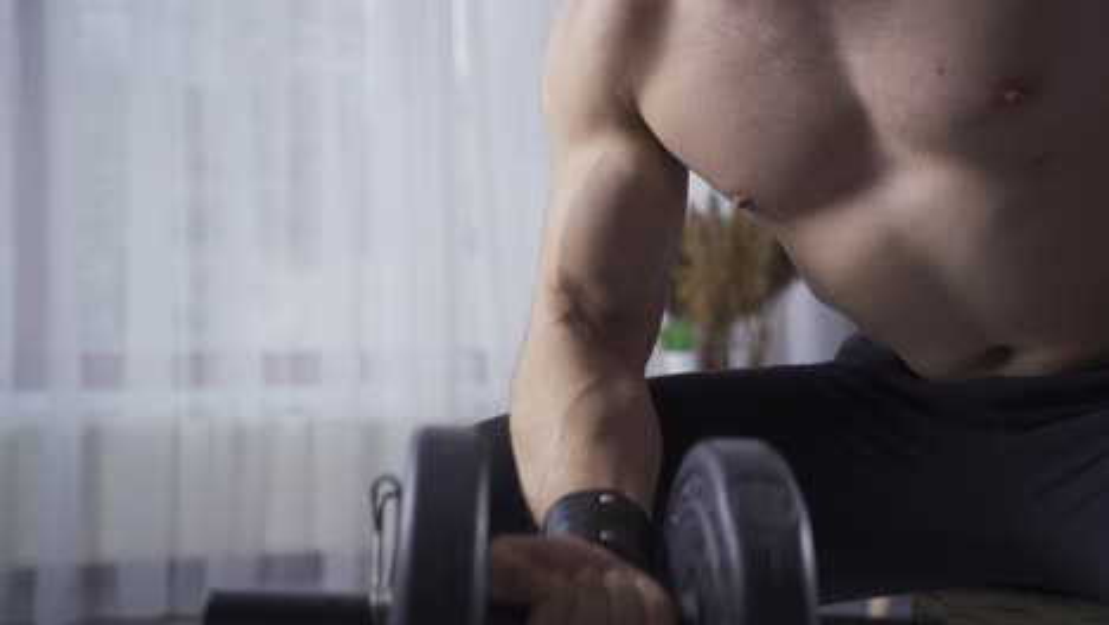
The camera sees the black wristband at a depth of 0.99 m.
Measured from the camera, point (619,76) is 1.34 m away.
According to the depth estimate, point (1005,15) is 1.18 m from the camera.
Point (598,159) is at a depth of 1.34 m.
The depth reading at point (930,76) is 1.21 m.
